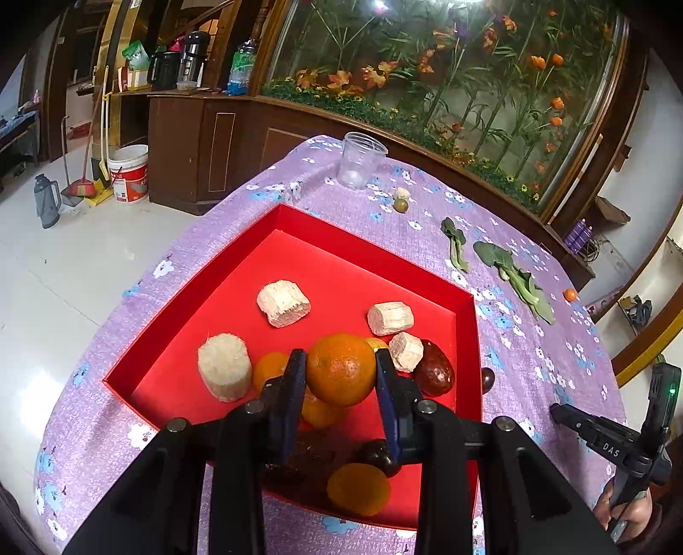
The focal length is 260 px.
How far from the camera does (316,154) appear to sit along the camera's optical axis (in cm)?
46.9

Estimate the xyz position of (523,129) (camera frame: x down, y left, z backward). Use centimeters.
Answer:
(-87.4, -101.4, -98.8)

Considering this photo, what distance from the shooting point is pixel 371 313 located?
0.728ft

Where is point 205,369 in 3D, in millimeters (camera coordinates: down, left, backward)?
(45, 75, -127)

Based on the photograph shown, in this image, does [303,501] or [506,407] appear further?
[506,407]

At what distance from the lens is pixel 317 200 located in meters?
0.361

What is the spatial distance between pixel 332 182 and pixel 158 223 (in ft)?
4.340

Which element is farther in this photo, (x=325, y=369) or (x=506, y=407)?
(x=506, y=407)

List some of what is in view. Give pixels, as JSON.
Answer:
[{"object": "red tray", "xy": [366, 239]}]

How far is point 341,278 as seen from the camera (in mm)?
260

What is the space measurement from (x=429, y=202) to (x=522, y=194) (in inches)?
45.58

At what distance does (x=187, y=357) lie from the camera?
0.154 meters

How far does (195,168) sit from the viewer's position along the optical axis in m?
1.155

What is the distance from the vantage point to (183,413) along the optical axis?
12.8 centimetres

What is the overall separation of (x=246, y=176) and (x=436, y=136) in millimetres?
1065

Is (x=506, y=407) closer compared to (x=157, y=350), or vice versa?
(x=157, y=350)

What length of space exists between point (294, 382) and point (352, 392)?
0.026 meters

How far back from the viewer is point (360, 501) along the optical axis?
0.103 m
